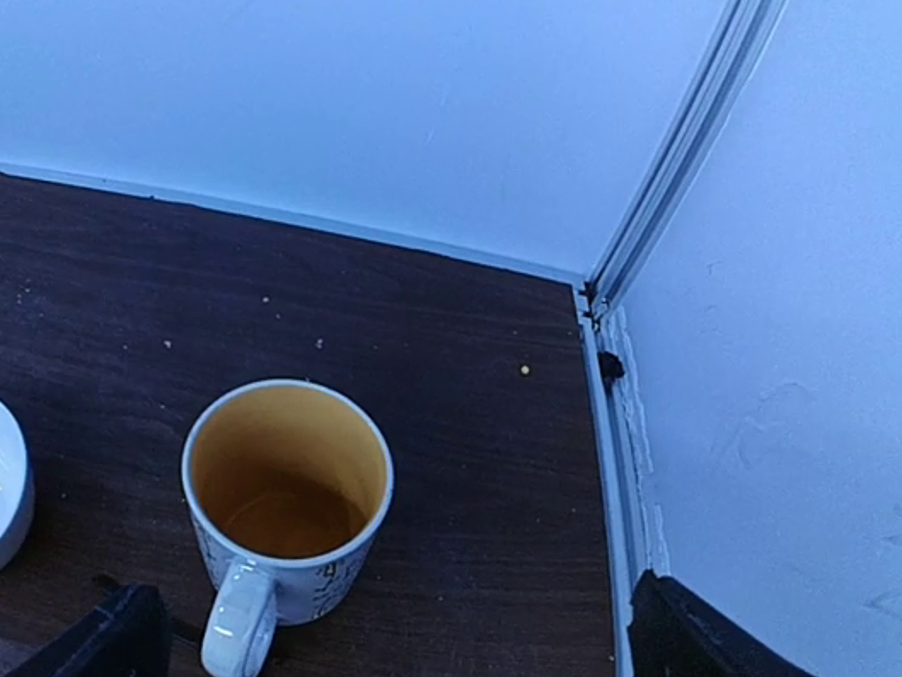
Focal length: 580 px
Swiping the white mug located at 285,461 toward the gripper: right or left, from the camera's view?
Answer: Right.
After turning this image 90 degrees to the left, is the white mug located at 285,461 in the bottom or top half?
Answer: Bottom.
